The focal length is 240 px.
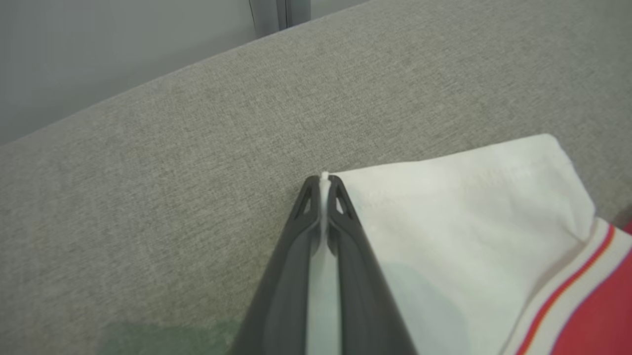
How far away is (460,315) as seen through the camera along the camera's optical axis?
0.091m

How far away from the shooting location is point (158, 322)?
86 mm

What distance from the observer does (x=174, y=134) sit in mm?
115

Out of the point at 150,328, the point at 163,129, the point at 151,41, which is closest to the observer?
the point at 150,328

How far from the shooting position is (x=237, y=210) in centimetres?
10.1

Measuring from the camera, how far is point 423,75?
12.9cm

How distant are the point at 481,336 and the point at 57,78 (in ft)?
1.680

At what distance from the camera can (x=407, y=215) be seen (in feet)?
0.341

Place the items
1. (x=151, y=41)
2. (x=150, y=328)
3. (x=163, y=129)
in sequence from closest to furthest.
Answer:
(x=150, y=328)
(x=163, y=129)
(x=151, y=41)

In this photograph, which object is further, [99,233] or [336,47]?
[336,47]

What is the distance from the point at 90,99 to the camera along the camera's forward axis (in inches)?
14.12

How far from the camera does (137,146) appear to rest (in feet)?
0.368

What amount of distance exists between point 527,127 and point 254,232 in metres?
0.144

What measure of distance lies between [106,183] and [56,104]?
389 millimetres

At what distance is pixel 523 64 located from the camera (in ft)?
0.439

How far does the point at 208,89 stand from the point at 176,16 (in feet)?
0.991

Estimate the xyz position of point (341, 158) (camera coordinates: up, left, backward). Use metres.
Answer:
(0.006, -0.012, -0.111)

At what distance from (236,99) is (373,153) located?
74mm

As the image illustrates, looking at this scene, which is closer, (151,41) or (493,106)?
(493,106)

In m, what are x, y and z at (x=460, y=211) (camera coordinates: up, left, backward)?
(-0.019, -0.064, -0.106)

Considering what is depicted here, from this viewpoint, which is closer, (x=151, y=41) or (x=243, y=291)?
(x=243, y=291)

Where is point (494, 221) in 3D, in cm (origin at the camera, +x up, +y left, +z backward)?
(-2.3, -7.9, -10.4)
